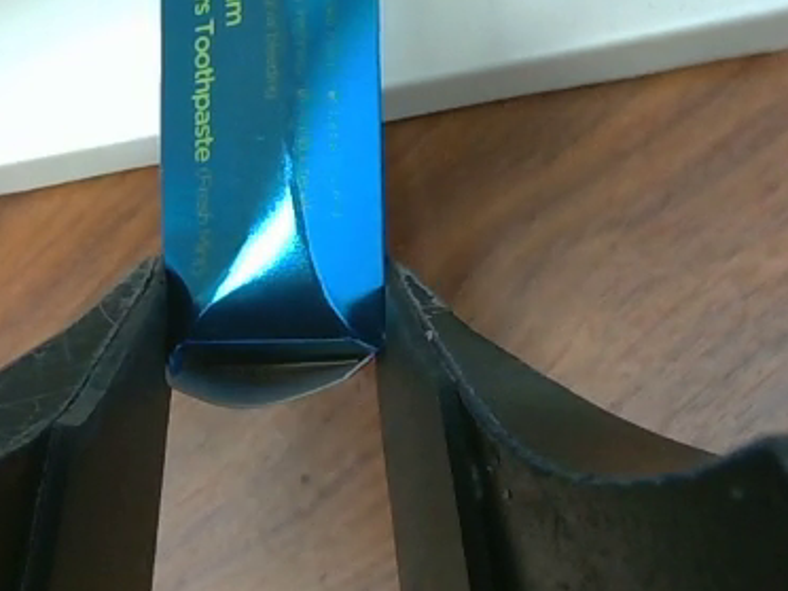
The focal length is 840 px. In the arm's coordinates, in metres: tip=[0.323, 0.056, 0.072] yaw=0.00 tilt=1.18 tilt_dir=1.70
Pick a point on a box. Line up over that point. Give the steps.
Box: pixel (274, 200)
Going straight down, the gripper lands at: (276, 280)
Offset right in the image ~ 0.006 m
Offset up in the image ~ 0.010 m
Image right, in the arm's axes = (cos(yaw), sin(yaw)) = (cos(0.00), sin(0.00)) = (1.000, 0.000)
Image up, in the arm's axes = (-sin(yaw), cos(yaw)) = (0.000, 1.000)
Move = offset right * image right + offset up * image up = 0.006 * (1.000, 0.000) + 0.010 * (0.000, 1.000) = (0.006, 0.010) m
New position = tip + move = (0.323, 0.056) + (0.006, 0.010) = (0.329, 0.066) m
Distance to move = sqrt(0.006**2 + 0.010**2) = 0.012 m
Already lined up (within 0.02 m)? 0.012 < 0.02, so yes
